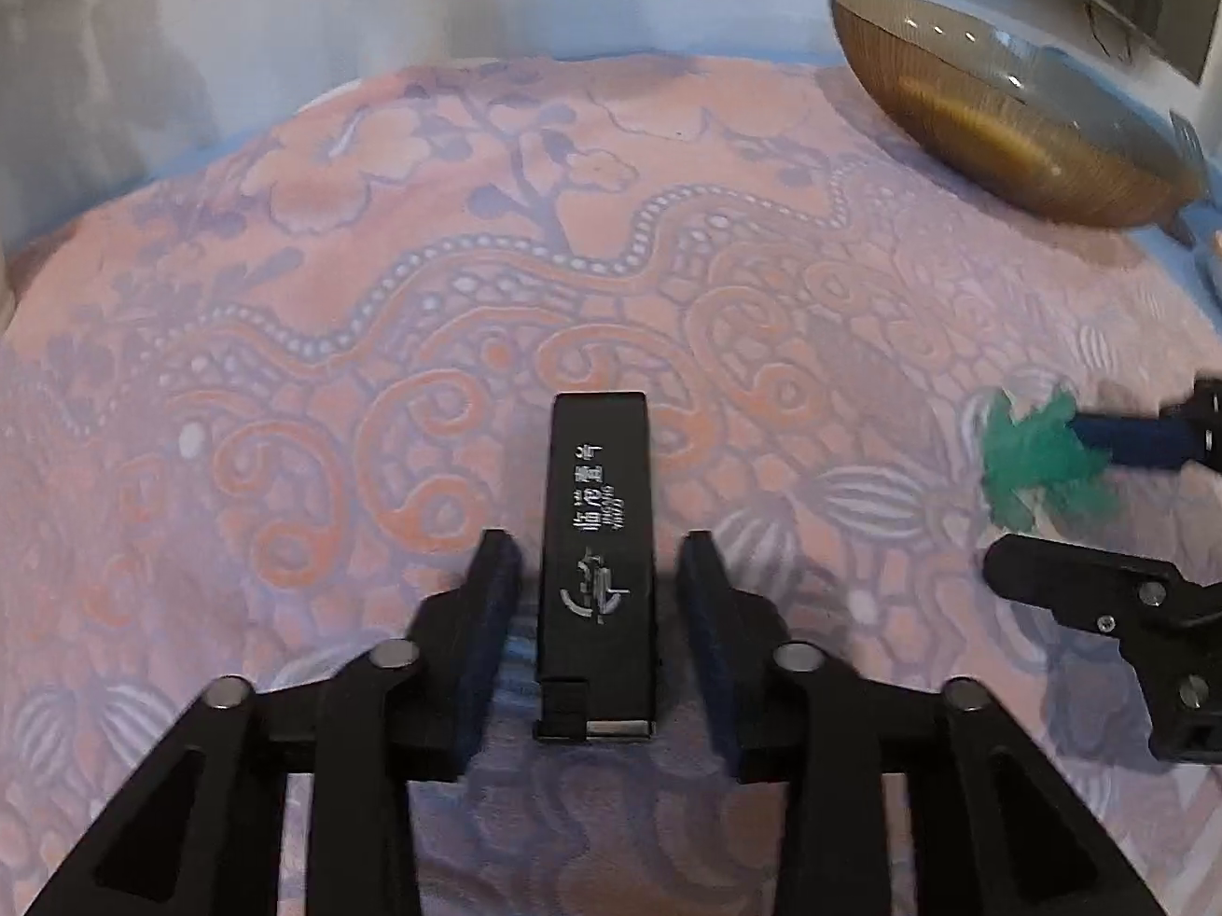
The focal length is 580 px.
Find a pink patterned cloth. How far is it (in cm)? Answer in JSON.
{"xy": [259, 403], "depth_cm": 14.9}
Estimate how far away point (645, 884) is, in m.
0.08
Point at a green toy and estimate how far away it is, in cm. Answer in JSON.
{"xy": [1036, 457], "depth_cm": 13.2}
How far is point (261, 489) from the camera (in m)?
0.13
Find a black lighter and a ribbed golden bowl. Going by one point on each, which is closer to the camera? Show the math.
Black lighter: at (596, 631), depth: about 10.4 cm
Ribbed golden bowl: at (1000, 108), depth: about 17.7 cm
Comparison: 10.4 < 17.7
Closer to the camera: black lighter
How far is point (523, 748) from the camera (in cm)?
9.8
